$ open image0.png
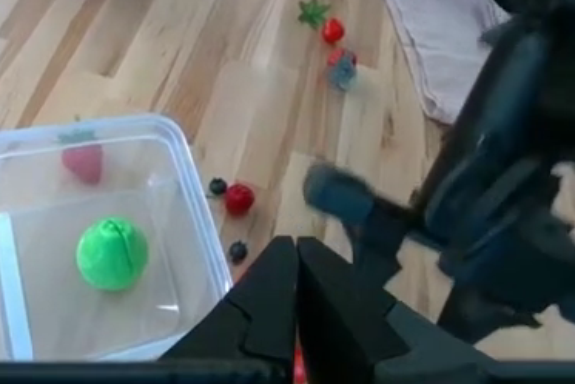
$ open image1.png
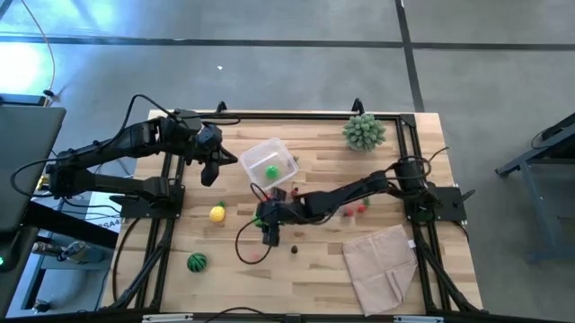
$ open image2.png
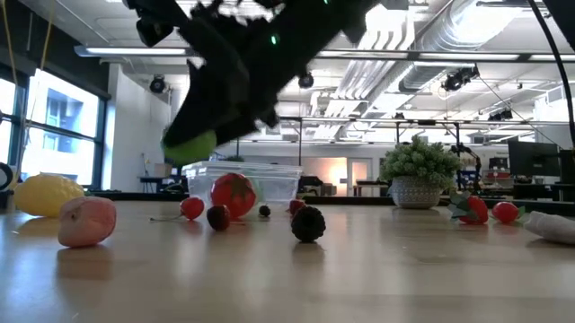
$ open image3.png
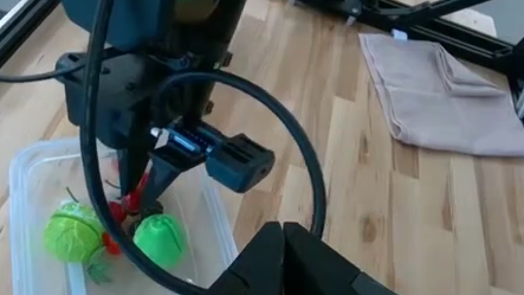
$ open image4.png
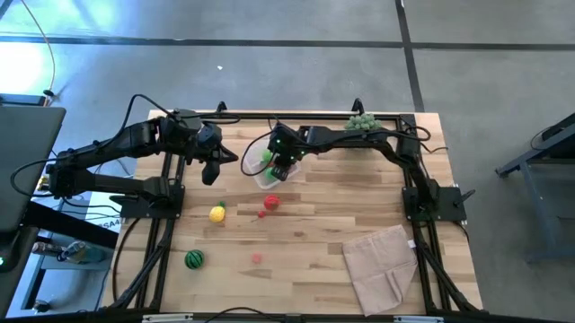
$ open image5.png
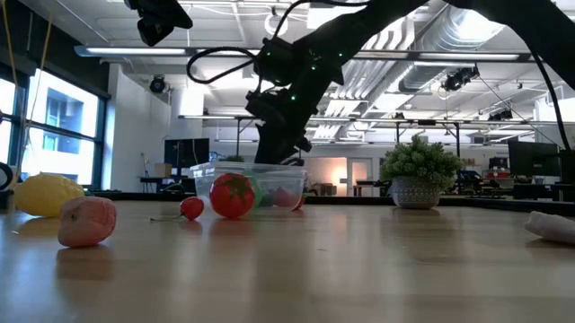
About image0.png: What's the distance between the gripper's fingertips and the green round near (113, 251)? 10.6 inches.
